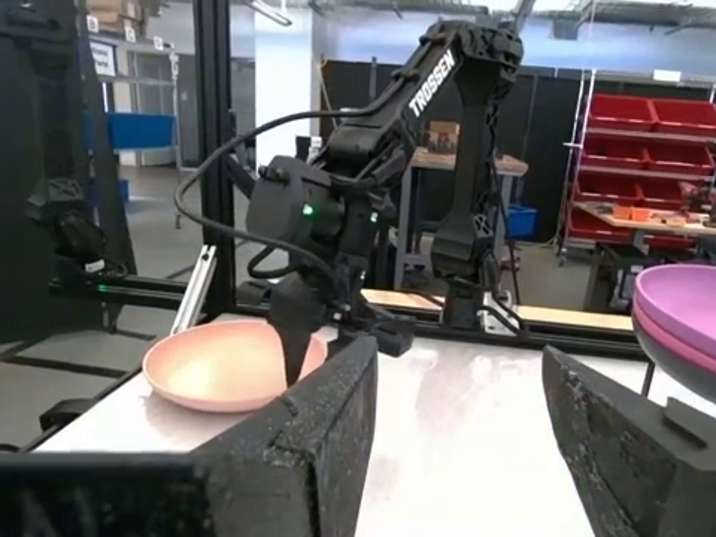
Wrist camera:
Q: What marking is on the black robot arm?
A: The word "TROSSEN" is printed on it in white letters.
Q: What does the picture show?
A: A black robot arm reaches into a pinkish-orange dish on a white table in a workshop, with dark gripper fingers in the foreground and stacked bowls at the right.
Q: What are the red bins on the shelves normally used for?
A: They are normally used for storing and sorting parts or small items.
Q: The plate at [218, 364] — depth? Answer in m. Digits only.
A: 0.58
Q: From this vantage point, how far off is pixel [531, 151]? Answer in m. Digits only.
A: 3.71
